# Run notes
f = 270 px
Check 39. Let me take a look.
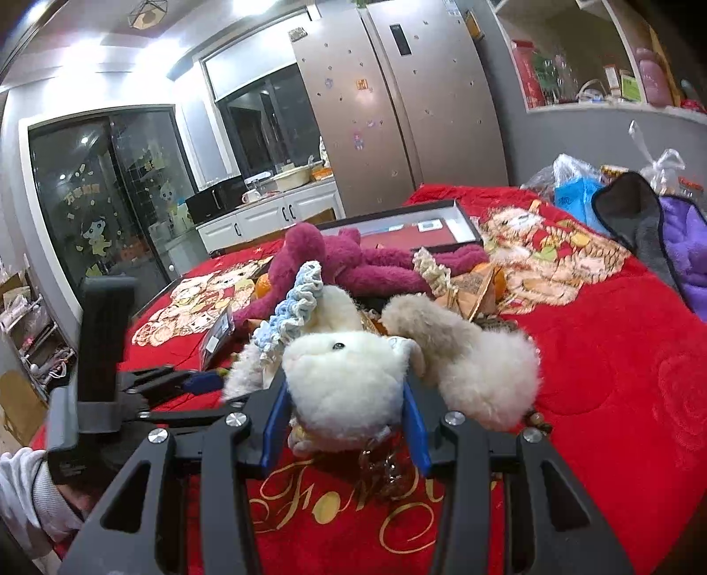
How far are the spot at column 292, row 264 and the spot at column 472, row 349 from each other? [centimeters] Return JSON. {"answer_cm": 14.3}
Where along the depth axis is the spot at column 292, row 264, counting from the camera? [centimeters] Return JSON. {"answer_cm": 20.5}
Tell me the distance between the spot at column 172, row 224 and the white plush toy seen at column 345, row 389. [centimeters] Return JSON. {"answer_cm": 245.4}
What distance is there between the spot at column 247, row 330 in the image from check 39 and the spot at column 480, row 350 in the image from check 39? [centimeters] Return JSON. {"answer_cm": 24.1}
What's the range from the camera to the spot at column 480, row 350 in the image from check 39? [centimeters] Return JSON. {"answer_cm": 11.4}
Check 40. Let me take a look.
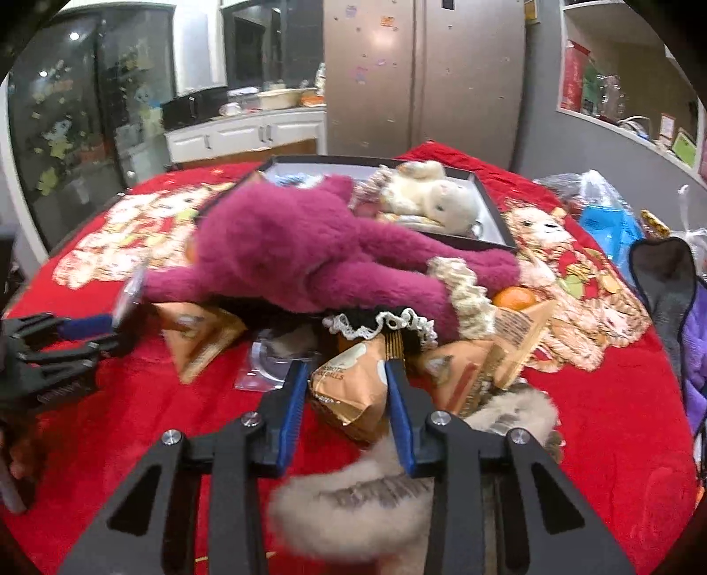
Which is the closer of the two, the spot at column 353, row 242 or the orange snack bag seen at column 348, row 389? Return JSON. {"answer": "orange snack bag seen at column 348, row 389"}
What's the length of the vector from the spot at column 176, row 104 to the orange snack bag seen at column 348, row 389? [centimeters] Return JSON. {"answer_cm": 223.4}
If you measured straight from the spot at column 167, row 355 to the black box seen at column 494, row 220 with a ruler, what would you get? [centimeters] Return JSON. {"answer_cm": 32.5}
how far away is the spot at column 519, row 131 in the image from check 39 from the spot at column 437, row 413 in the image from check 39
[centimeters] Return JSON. {"answer_cm": 136.2}
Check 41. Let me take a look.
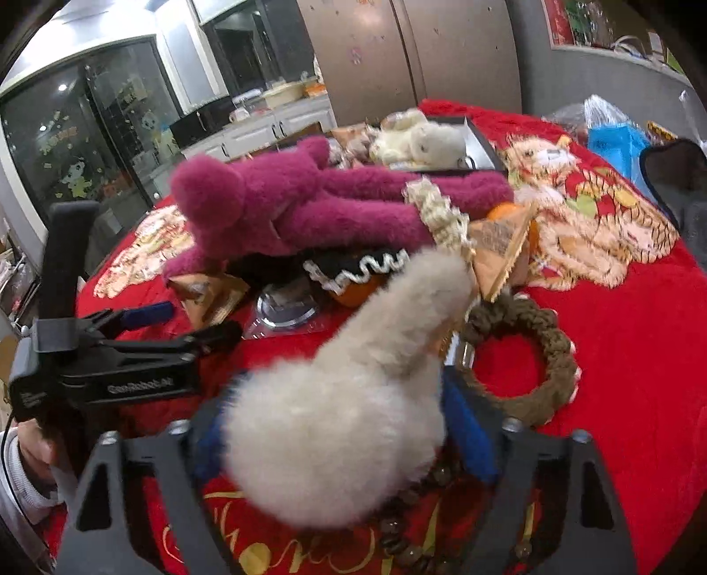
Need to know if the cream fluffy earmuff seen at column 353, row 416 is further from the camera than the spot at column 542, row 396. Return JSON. {"answer": false}
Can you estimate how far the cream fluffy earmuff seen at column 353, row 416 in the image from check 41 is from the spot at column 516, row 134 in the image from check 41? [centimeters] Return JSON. {"answer_cm": 43.2}
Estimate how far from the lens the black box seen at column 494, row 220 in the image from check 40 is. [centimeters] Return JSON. {"answer_cm": 25.0}
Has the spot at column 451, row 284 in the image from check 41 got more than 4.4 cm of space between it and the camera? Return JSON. {"answer": true}
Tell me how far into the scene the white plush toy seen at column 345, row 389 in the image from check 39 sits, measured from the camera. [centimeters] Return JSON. {"answer_cm": 9.5}
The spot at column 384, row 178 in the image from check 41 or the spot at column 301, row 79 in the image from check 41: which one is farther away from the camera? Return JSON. {"answer": "spot at column 301, row 79 in the image from check 41"}
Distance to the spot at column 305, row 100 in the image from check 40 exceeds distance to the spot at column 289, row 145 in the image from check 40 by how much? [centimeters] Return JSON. {"answer_cm": 86.3}
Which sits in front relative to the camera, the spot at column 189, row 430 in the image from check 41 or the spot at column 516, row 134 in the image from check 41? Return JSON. {"answer": "spot at column 189, row 430 in the image from check 41"}
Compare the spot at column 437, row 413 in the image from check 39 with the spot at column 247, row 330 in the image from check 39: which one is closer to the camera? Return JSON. {"answer": "spot at column 437, row 413 in the image from check 39"}
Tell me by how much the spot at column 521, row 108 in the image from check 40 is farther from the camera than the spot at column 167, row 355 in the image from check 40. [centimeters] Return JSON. {"answer_cm": 69.2}
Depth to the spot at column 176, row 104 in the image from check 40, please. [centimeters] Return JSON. {"answer_cm": 130.9}
